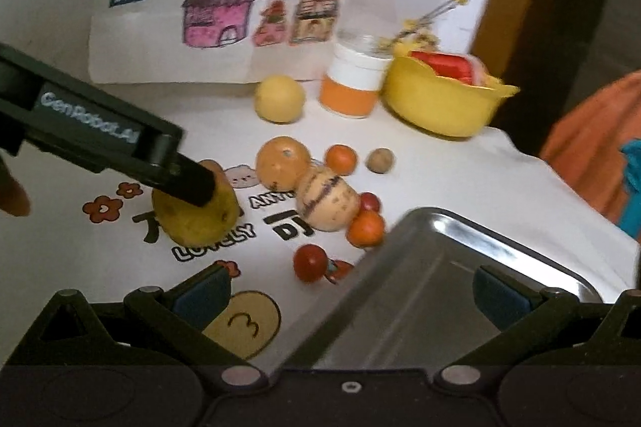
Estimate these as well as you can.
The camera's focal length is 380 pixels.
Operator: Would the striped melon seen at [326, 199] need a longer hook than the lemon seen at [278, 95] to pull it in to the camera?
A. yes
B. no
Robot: B.
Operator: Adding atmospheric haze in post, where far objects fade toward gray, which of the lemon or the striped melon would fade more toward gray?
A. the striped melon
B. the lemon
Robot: B.
